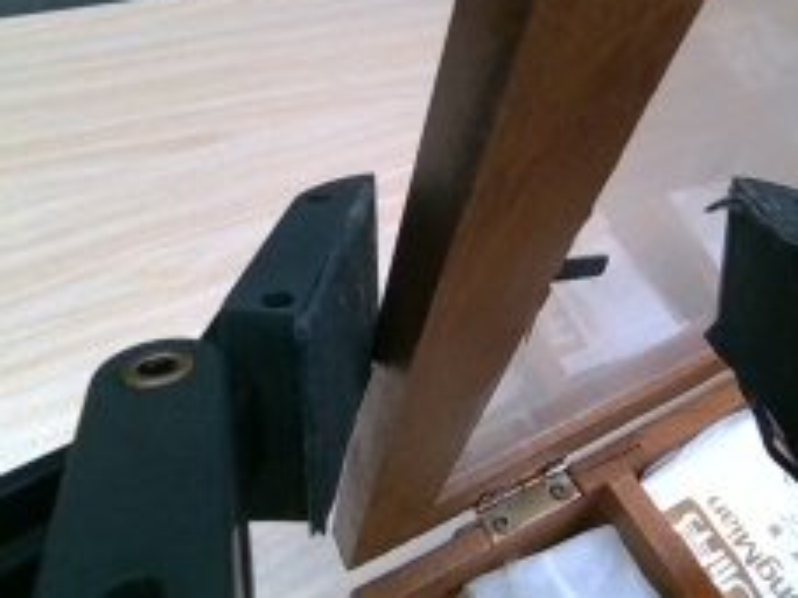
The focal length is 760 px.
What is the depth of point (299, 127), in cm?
32.6
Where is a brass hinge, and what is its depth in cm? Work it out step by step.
Location: (512, 505)
Endpoints: (481, 523), (569, 479)
Span in the image = √((569 - 481)² + (523 - 479)²) = 98 px
Physical span ≈ 2.3 cm
Depth = focal length · physical span / span in the image = 760 · 2.3 / 98 = 17.8 cm
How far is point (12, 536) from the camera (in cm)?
6.2
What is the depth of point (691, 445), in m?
0.191
